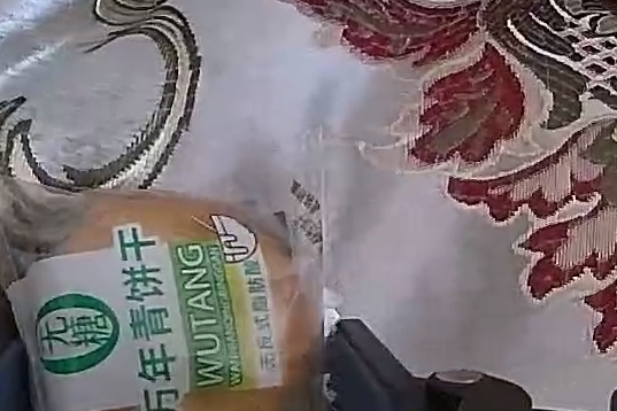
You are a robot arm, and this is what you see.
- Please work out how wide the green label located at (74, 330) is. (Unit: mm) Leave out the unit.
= 13
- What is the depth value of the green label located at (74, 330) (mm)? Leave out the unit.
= 131
